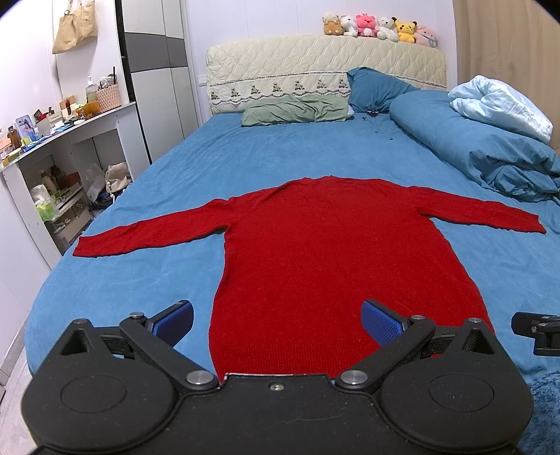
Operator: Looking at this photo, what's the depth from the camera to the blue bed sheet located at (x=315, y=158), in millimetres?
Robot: 840 millimetres
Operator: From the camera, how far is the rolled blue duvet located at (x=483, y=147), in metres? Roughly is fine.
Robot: 0.56 metres
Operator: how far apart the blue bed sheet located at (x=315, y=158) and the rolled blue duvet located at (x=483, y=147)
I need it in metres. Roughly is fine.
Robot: 0.57 metres
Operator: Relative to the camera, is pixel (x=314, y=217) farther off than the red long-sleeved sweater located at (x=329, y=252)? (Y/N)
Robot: Y
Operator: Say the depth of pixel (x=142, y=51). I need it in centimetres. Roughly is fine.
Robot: 106 centimetres
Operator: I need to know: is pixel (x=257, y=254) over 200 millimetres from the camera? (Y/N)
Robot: Y
